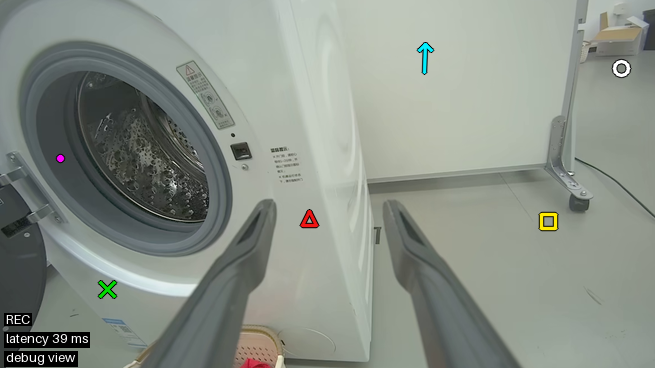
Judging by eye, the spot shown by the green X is 470mm from the camera.
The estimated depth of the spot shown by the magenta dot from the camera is 378mm.
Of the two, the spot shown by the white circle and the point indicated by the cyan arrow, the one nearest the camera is the point indicated by the cyan arrow.
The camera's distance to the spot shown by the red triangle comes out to 325mm.
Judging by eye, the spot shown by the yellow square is 710mm from the camera.
